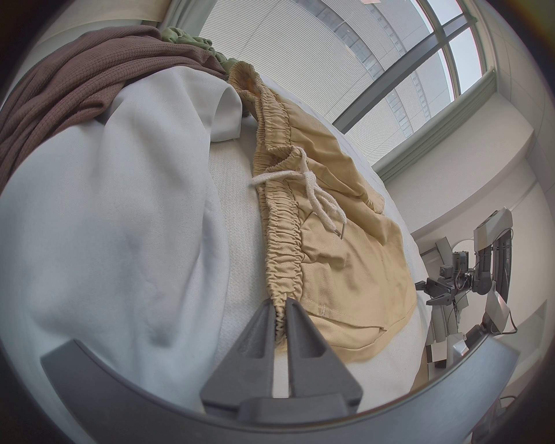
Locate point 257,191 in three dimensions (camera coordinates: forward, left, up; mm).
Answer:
(130, 18, 27)

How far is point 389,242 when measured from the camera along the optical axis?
26.6cm

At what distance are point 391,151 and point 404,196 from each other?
0.60m

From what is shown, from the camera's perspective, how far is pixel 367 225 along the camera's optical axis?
21.5 cm

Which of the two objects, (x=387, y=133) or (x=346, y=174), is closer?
(x=346, y=174)

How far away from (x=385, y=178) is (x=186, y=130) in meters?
2.20

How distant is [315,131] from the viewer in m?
0.15

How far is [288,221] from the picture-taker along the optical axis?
11.4 cm

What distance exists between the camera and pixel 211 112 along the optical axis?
9.1 centimetres

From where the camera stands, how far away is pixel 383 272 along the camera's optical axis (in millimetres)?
204

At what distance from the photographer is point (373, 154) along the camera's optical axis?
1459 mm

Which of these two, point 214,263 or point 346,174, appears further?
point 346,174

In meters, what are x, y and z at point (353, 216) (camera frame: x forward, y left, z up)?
(0.201, -0.109, 0.008)

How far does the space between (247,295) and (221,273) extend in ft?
0.09

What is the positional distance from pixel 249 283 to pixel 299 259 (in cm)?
3.8

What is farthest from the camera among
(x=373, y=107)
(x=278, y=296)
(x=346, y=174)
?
(x=373, y=107)

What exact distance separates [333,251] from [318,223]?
0.093ft

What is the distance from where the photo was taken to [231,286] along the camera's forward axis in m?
0.08

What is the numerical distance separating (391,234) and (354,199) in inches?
6.25

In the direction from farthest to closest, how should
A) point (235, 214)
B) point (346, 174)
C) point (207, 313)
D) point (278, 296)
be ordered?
point (346, 174)
point (235, 214)
point (278, 296)
point (207, 313)

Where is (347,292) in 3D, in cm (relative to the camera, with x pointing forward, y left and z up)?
(12.4, -6.5, -6.6)

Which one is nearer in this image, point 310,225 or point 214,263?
point 214,263

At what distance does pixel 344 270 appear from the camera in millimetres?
136
